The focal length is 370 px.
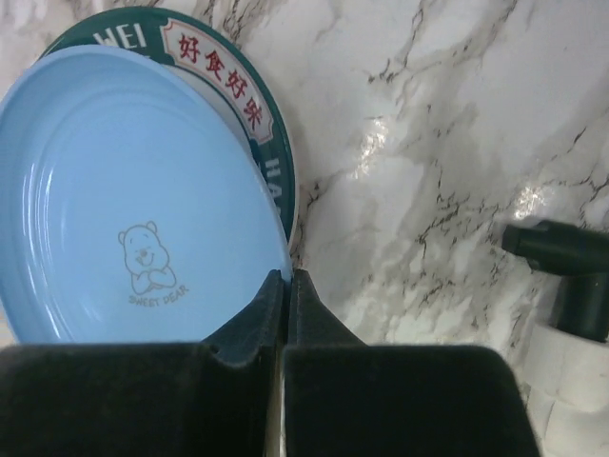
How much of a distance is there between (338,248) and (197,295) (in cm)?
8.3

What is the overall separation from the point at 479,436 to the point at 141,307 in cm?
20.6

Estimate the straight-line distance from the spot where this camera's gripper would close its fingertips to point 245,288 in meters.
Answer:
0.030

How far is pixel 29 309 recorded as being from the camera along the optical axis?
0.222 m

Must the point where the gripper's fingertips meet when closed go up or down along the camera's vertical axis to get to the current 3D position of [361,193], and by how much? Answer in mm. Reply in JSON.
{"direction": "up", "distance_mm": 40}

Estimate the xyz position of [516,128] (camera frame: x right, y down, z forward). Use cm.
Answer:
(10.6, -5.2, 18.7)

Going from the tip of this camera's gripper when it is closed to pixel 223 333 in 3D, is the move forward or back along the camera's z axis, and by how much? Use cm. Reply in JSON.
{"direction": "back", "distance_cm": 6.3}

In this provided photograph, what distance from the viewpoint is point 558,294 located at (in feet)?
0.623

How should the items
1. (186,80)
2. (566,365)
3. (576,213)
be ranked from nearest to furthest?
(566,365), (576,213), (186,80)

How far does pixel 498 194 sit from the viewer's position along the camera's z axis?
0.193m

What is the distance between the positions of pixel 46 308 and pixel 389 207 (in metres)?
0.212

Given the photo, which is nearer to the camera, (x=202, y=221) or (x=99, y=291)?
(x=202, y=221)

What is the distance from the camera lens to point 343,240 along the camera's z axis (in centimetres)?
21.7

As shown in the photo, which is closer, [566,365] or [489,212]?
[566,365]

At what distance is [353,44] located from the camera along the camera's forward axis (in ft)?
0.666

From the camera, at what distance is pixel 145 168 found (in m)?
0.180

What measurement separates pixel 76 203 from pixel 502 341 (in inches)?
9.63

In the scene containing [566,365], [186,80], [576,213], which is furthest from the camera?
[186,80]

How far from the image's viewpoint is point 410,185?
204 mm

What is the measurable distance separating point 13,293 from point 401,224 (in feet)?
0.760

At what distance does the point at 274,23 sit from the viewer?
0.213m

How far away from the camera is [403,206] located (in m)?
0.206

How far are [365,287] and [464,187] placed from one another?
7.7 cm

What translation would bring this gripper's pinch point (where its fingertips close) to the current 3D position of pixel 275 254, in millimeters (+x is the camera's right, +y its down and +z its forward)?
(-7, -10, 3)

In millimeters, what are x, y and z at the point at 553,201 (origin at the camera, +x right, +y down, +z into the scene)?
(124, -15, 186)

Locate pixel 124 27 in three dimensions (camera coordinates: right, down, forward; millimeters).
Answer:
(-104, -115, 209)

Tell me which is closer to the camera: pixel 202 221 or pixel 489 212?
pixel 202 221
